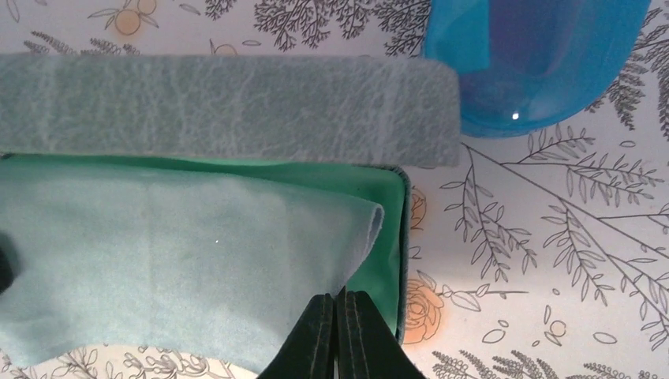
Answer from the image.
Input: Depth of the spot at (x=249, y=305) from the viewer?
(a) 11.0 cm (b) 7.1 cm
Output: a
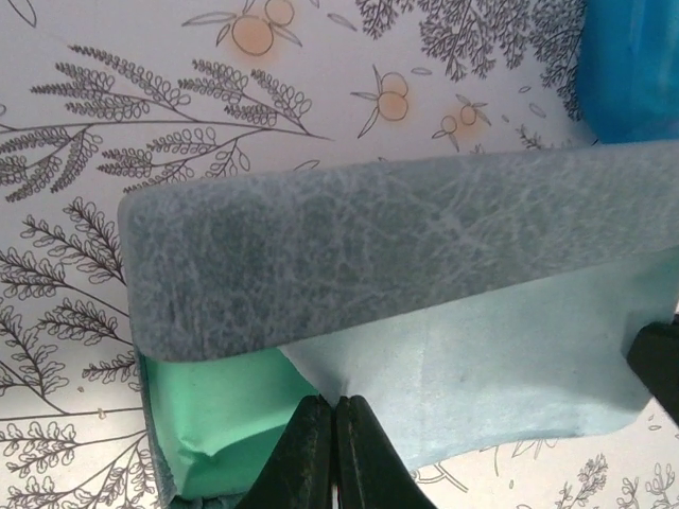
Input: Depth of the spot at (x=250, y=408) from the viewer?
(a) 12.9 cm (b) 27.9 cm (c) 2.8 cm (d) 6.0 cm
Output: a
